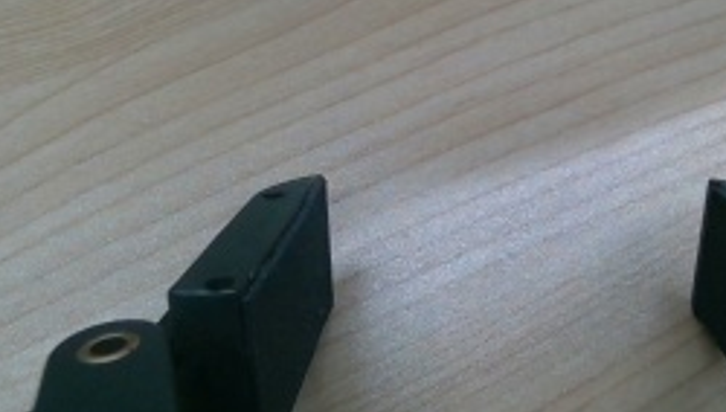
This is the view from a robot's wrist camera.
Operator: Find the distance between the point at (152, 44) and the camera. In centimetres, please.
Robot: 14.1
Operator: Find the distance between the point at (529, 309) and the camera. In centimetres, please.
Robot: 10.4
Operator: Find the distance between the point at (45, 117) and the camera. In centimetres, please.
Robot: 13.4
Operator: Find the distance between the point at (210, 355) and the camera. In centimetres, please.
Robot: 6.8
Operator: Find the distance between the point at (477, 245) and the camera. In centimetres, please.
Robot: 11.1
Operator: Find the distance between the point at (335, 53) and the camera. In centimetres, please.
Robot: 13.5
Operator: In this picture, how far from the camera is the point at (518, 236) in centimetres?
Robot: 11.1
